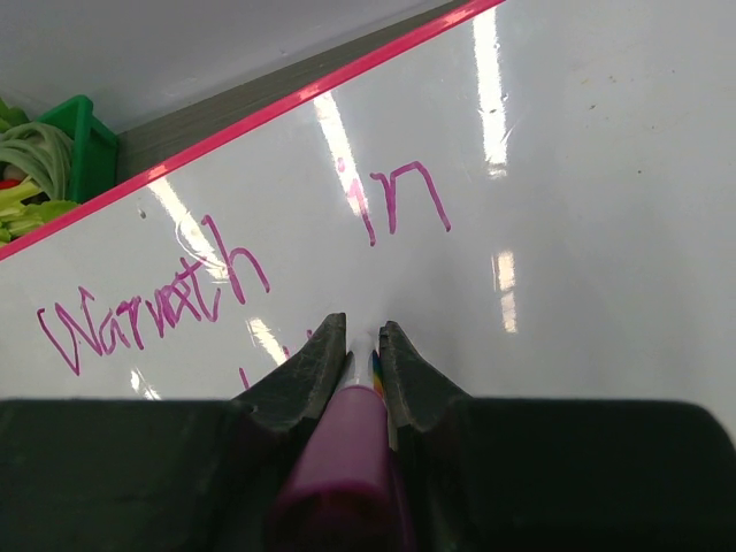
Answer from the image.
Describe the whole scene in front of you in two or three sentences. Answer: A shiny white surface with a pinkish-red edge fills most of the view, with handwriting on it in magenta, including the word 'in', and bright reflections of lights. Two dark gripper fingers hold a magenta and white object against the surface. At the upper left, a green container sits beside what look like vegetables, on a grey surface.
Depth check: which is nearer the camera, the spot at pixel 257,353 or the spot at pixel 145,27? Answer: the spot at pixel 257,353
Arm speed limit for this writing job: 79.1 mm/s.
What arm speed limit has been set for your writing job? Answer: The arm speed limit is 79.1 mm/s.
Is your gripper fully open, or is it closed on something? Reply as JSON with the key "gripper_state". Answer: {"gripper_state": "closed on an object"}
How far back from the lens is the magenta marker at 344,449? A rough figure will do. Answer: 3 in
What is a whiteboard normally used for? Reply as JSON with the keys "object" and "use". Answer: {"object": "whiteboard", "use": "writing or drawing on with erasable markers"}
